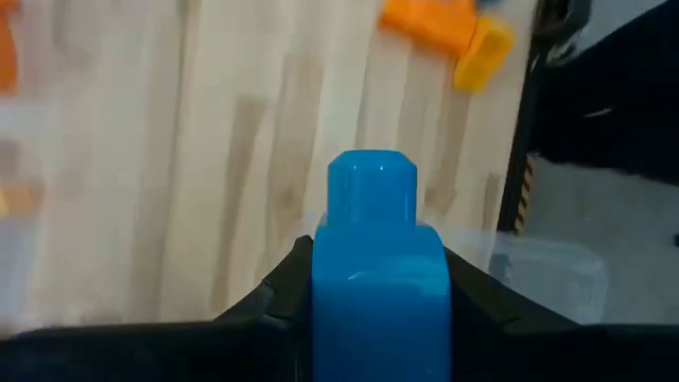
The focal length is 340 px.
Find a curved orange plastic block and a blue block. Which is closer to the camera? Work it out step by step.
Curved orange plastic block: at (437, 21), depth ≈ 34.7 cm
Blue block: at (380, 281), depth ≈ 8.0 cm
Depths: 8.0 < 34.7
Closer: blue block
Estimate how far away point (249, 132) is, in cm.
36.0
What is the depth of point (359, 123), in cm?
37.5
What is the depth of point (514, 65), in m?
0.393
